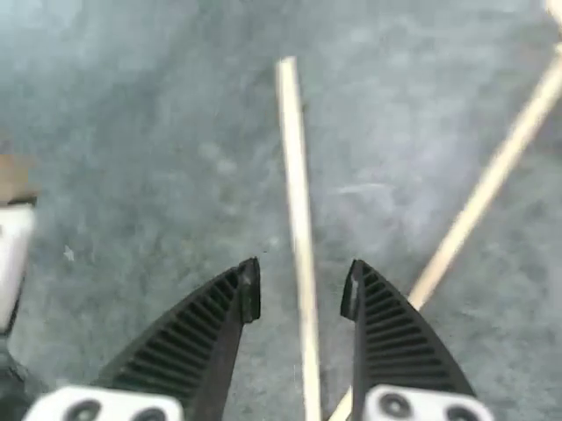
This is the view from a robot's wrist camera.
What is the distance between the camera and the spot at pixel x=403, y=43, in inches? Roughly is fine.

6in.

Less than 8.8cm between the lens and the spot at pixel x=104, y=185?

No.

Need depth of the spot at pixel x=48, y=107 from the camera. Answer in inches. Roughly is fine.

6in.

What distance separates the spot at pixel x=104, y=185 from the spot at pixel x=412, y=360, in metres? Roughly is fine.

0.12m.

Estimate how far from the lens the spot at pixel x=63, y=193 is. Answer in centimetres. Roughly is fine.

15cm.

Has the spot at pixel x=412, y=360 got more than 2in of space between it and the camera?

Yes.

